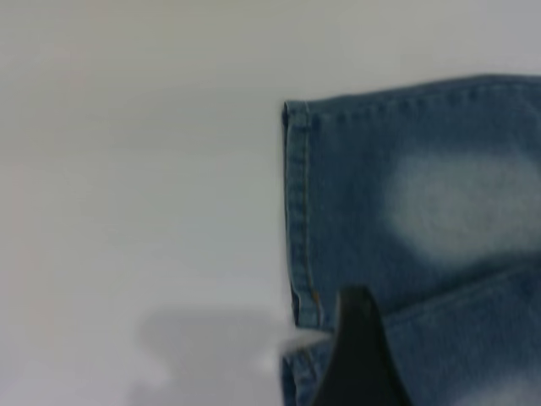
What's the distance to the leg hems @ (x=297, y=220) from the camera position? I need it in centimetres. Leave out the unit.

42.4

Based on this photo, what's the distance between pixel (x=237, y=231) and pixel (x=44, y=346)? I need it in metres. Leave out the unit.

0.164

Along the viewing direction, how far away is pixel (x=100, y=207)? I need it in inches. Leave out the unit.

16.3

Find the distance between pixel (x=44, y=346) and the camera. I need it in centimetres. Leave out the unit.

37.9

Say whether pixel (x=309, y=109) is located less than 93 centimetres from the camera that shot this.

Yes.

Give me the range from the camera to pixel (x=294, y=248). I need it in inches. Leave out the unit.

16.4

